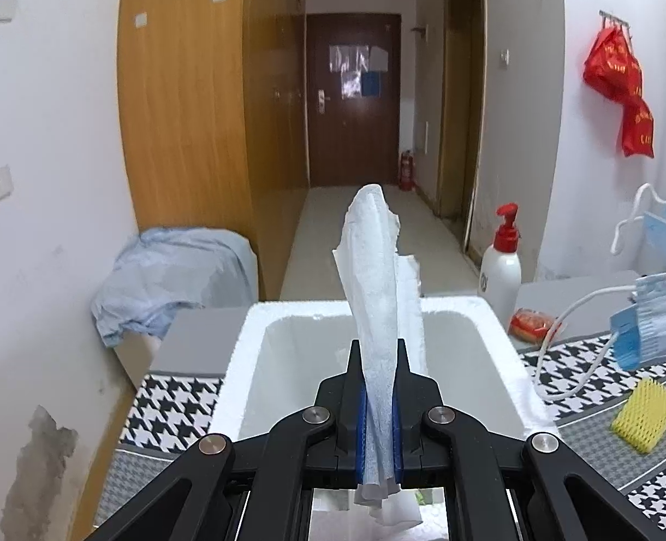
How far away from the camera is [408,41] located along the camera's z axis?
3001 mm

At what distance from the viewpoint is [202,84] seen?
1.10 metres

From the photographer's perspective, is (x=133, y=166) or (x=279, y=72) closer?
(x=133, y=166)

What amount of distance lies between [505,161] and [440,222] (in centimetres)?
121.1

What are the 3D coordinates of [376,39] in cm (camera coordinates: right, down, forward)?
(40.0, -251.1, 301.5)

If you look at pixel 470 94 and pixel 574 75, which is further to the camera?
pixel 470 94

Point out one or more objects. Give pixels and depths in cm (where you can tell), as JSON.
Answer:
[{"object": "houndstooth-patterned table", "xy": [593, 363]}, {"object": "open white foam box", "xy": [249, 374], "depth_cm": 18.8}, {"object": "red-capped pump bottle", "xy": [501, 265], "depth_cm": 33.0}, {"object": "yellow foam net", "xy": [644, 415]}, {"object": "white paper tissue", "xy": [381, 275], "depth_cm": 11.9}, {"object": "red packet", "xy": [533, 325], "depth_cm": 40.3}]

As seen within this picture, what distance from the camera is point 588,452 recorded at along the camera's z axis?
23.7 cm

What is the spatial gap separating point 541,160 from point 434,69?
72.47 inches

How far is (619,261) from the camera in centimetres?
134.0

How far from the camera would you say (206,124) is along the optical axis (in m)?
1.18

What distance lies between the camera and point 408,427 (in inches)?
3.01

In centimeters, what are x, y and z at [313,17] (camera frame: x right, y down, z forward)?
(-30.9, -273.2, 289.7)

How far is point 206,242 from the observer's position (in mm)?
1275

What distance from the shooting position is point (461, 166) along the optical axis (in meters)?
2.59

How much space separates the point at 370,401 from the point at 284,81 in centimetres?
237.0

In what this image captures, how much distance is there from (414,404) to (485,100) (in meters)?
2.12

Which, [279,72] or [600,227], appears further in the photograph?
[279,72]
